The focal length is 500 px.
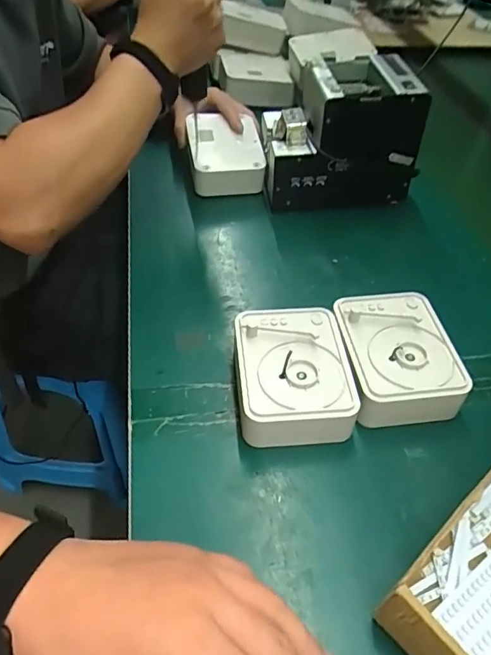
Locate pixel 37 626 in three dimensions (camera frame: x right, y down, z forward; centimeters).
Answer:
(-10.1, 14.5, 23.7)

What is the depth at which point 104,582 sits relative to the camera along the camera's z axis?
250mm

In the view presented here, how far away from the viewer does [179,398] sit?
1.501 ft

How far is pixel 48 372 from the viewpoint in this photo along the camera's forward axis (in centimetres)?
78.3

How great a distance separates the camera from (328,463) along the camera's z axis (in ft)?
1.377

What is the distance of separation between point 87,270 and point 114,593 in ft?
1.724

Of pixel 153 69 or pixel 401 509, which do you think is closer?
pixel 401 509

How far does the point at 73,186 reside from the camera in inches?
18.35

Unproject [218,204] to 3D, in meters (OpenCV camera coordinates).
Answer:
(-0.038, -0.169, 0.693)

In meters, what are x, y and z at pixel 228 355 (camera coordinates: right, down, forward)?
(-0.016, 0.027, 0.484)

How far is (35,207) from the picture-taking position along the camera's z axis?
45.9 cm

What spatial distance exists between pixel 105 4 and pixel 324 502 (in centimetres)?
104.9

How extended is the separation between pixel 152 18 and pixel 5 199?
0.243 meters

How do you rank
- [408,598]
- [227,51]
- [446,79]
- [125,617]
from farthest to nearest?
[446,79] → [227,51] → [408,598] → [125,617]

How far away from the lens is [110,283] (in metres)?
0.673

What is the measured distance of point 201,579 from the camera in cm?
25.7

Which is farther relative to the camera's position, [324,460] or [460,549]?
[324,460]

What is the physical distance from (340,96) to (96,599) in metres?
0.538

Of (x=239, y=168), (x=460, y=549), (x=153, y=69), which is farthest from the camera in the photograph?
(x=239, y=168)

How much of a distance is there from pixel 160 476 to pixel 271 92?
66.4 centimetres

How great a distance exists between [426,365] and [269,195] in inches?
13.71

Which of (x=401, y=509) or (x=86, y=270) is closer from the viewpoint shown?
(x=401, y=509)

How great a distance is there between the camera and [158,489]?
40.0 centimetres
